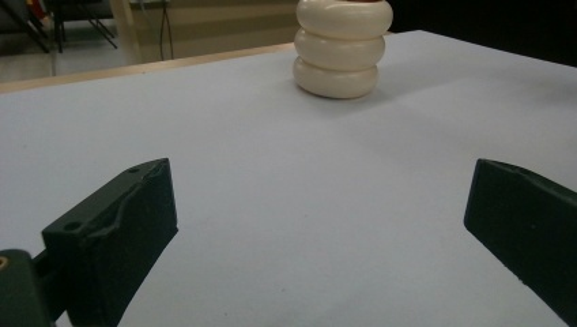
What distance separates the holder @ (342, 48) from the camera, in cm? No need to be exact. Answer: 31 cm
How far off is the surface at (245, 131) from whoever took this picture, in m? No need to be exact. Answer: 0.28 m
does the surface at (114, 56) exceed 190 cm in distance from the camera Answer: Yep
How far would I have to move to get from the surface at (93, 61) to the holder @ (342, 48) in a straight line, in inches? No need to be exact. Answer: 114 in
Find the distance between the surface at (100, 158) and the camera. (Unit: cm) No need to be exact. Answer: 23 cm
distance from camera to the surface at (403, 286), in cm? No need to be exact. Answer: 15 cm
